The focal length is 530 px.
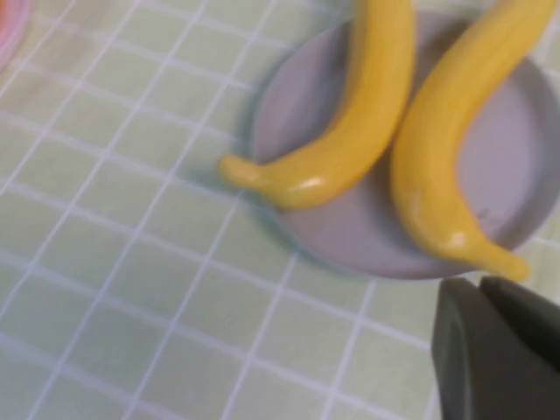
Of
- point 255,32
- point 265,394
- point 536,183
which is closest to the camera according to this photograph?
point 265,394

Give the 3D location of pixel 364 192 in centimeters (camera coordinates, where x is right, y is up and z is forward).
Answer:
(5.4, 1.8, 33.2)

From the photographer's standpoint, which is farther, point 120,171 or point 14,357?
point 120,171

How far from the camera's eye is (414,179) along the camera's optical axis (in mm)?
295

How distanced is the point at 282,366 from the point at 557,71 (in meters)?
0.270

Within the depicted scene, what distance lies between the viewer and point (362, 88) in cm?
31.9

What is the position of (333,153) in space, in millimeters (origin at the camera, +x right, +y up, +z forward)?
(32, 39, 304)

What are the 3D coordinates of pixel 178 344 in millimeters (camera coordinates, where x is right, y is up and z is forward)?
(-56, -70, 301)

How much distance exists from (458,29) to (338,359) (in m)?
0.245

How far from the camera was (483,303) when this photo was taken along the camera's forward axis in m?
0.102

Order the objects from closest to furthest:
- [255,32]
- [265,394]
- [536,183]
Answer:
[265,394]
[536,183]
[255,32]

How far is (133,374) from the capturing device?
296 mm

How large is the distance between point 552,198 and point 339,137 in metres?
0.137

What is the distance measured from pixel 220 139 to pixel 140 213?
0.072 m

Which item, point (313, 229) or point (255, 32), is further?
point (255, 32)

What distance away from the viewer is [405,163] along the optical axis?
30.1 cm

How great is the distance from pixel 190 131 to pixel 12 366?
177 millimetres

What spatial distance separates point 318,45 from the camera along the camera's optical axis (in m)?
0.367

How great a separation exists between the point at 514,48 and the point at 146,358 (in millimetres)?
281

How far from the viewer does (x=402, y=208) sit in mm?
296

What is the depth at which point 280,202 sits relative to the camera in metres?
0.306

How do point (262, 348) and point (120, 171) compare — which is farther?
point (120, 171)

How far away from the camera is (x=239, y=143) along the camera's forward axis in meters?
0.352
